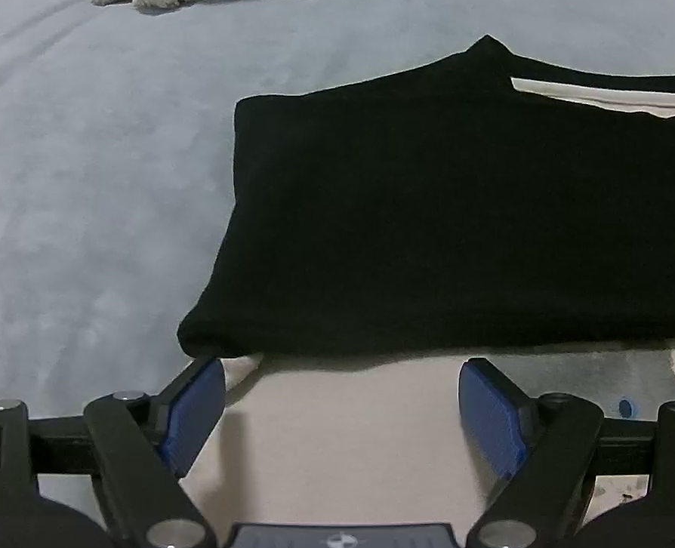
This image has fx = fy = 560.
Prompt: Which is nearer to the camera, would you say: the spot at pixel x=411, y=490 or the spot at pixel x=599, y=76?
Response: the spot at pixel x=411, y=490

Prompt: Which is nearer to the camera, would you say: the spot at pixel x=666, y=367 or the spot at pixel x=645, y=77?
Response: the spot at pixel x=666, y=367

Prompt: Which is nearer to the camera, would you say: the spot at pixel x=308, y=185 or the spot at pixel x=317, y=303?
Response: the spot at pixel x=317, y=303

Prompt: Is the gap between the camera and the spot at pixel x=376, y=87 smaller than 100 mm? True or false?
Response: false

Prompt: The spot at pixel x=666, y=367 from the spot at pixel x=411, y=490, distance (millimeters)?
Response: about 94 mm

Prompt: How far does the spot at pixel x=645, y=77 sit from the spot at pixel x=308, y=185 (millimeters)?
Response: about 206 mm

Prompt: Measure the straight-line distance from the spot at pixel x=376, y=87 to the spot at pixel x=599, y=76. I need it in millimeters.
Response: about 126 mm

